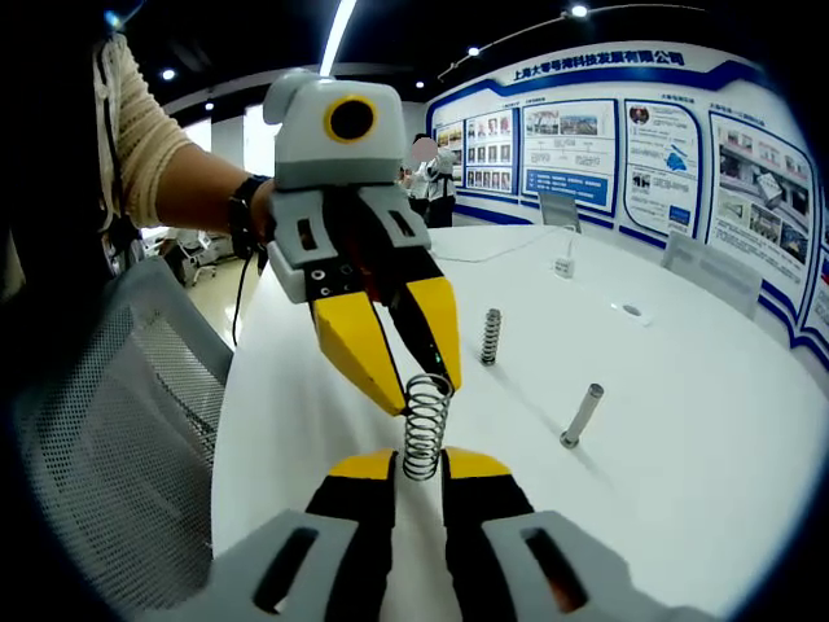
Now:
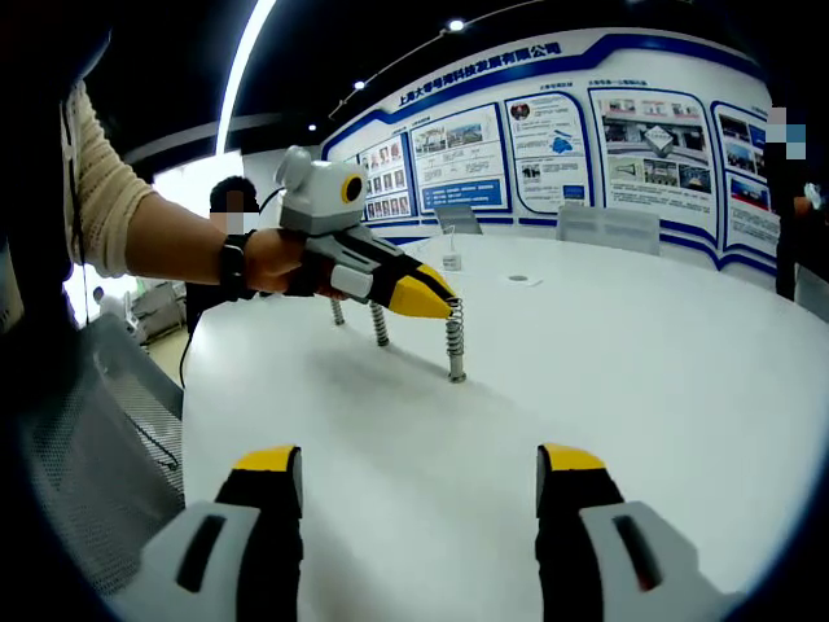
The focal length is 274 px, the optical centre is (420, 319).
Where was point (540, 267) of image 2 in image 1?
[654, 302]
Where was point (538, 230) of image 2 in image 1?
[638, 245]
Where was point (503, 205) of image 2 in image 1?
[606, 207]
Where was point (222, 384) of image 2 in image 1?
[280, 361]
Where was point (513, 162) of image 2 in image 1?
[625, 166]
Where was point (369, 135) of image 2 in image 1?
[479, 103]
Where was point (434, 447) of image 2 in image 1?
hidden
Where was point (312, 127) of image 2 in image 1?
[420, 85]
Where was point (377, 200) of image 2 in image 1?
[479, 169]
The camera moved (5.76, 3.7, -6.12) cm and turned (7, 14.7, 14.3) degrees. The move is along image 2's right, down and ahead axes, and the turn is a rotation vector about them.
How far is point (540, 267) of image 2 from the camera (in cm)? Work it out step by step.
In image 1: (654, 302)
Lens distortion: too large to triangulate
Estimated depth: about 59.0 cm
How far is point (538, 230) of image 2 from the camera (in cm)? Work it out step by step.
In image 1: (638, 245)
Lens distortion: too large to triangulate
Estimated depth: about 206.5 cm
